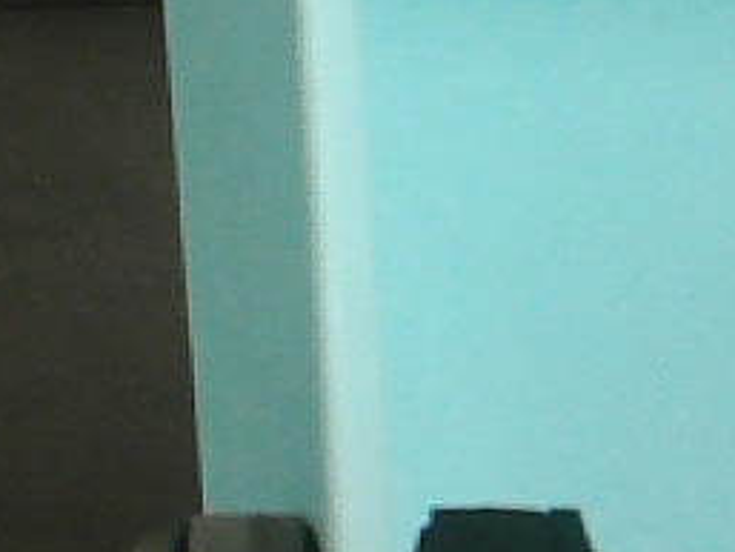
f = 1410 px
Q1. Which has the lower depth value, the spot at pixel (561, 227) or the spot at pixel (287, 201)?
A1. the spot at pixel (287, 201)

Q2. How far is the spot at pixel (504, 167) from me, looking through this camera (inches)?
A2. 9.0 in

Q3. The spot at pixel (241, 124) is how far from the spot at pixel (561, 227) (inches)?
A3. 3.2 in

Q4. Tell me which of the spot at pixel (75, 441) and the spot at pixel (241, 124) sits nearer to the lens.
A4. the spot at pixel (241, 124)

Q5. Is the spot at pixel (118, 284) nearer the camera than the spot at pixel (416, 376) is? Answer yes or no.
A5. no

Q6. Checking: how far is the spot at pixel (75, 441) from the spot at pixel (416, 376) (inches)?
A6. 16.5 in

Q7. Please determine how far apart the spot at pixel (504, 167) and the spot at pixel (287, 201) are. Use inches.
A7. 4.0 in

